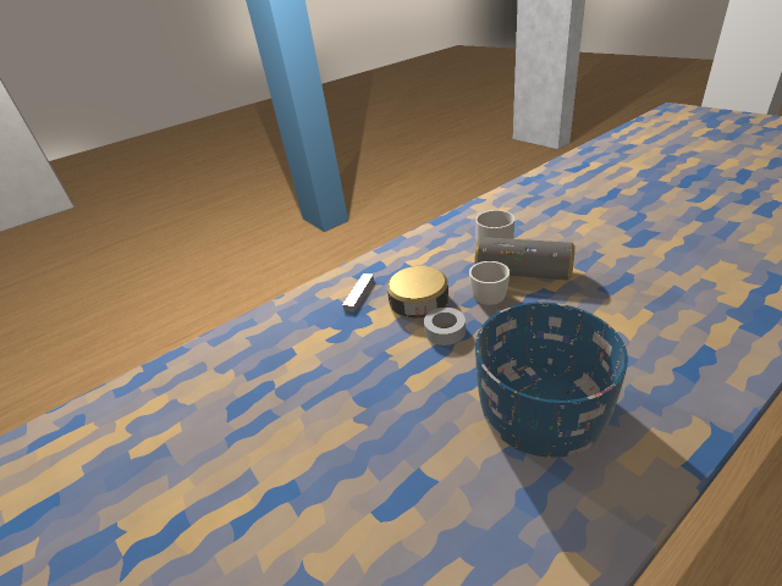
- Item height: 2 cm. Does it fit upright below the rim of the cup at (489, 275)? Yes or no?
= yes
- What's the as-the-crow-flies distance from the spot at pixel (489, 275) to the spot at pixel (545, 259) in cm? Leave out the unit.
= 8
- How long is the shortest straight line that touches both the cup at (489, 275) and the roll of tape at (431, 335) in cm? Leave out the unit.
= 4
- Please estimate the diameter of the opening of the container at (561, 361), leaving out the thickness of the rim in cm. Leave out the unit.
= 13
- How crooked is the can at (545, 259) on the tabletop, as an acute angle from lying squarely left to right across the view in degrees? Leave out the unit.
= 19
